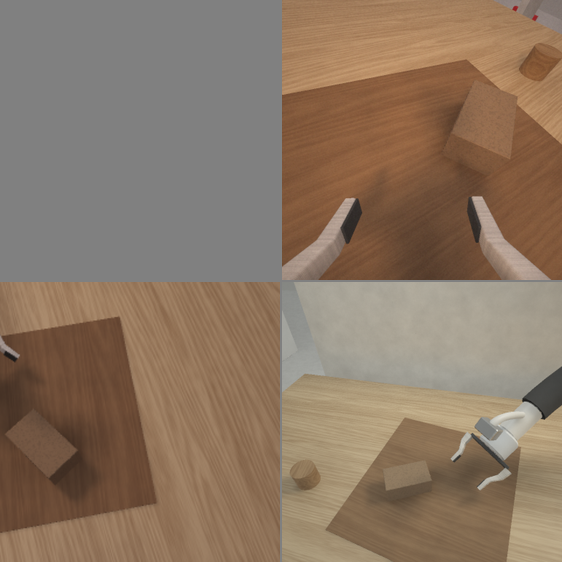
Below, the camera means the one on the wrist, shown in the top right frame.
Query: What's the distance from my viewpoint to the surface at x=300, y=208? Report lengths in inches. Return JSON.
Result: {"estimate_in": 5.1}
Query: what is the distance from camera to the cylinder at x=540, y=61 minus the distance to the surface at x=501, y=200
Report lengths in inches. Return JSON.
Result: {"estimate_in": 4.6}
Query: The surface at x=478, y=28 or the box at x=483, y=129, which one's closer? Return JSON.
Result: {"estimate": "box at x=483, y=129"}
